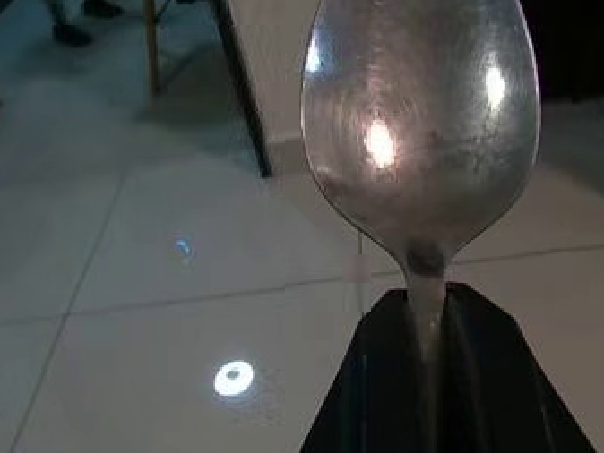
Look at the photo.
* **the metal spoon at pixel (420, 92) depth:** 11 cm
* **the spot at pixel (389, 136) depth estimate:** 11 cm
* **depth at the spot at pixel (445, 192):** 11 cm
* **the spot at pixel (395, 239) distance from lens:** 12 cm
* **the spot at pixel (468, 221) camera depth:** 11 cm
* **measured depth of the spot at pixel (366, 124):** 11 cm
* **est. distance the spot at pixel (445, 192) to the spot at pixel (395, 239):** 1 cm
